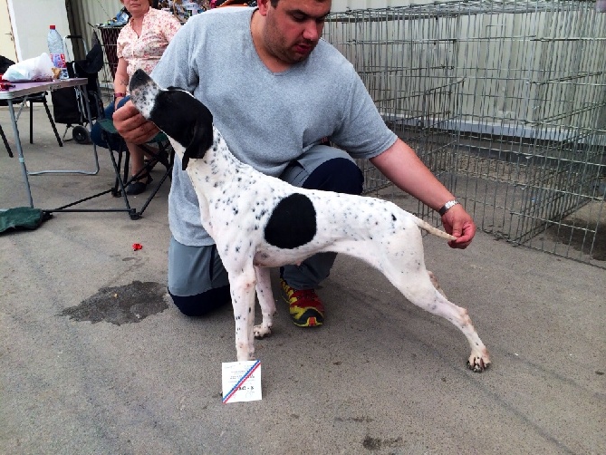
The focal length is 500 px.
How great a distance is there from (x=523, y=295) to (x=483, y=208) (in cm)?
146

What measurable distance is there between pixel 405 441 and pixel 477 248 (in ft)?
6.08

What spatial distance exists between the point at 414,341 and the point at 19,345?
187cm

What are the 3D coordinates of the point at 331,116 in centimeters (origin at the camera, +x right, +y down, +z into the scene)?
(13, -50, 226)

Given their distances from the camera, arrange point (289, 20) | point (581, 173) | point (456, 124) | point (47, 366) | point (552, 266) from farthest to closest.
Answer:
point (456, 124) → point (581, 173) → point (552, 266) → point (47, 366) → point (289, 20)

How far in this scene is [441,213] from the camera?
2.16m

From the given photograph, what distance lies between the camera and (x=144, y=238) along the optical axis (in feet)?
11.9

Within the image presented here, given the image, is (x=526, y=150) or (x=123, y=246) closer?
(x=123, y=246)

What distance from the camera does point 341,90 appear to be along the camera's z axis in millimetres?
2233

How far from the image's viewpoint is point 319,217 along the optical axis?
1.94 m

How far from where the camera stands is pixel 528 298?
2.69 meters

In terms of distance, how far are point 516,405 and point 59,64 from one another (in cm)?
486

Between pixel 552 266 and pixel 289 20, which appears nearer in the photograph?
pixel 289 20

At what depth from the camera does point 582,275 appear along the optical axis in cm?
291

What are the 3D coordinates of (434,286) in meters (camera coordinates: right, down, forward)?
(0.53, 0.24, 2.02)

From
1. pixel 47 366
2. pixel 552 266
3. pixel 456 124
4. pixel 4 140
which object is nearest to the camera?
pixel 47 366

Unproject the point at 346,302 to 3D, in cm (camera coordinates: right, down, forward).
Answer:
(24, 41, 273)

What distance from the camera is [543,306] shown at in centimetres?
260

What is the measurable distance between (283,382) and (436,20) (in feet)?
10.9

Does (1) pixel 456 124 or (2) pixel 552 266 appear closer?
(2) pixel 552 266

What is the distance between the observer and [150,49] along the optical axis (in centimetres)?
428

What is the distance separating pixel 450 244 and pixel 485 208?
2.20 m

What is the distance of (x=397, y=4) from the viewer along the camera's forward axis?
17.1ft
